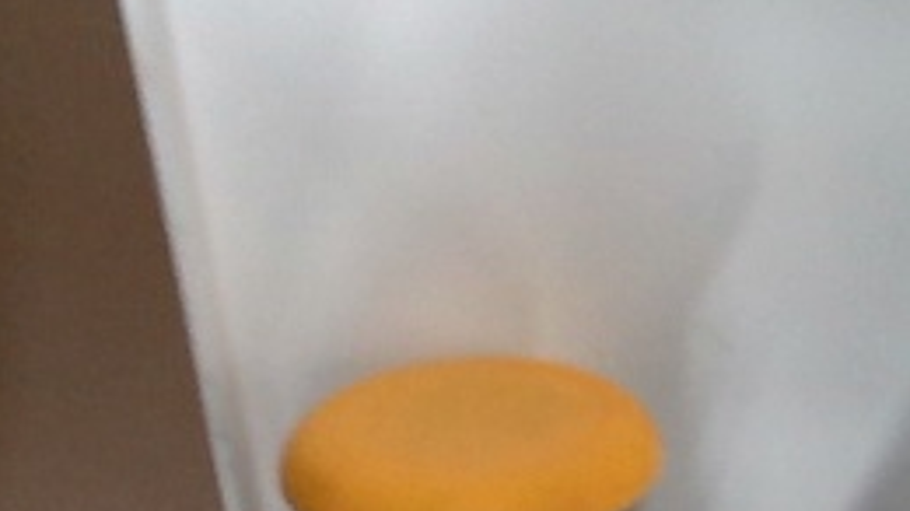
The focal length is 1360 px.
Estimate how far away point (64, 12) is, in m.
0.179
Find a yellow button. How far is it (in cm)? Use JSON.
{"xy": [463, 467], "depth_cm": 14.5}
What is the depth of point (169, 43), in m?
0.151
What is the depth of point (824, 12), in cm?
15.0
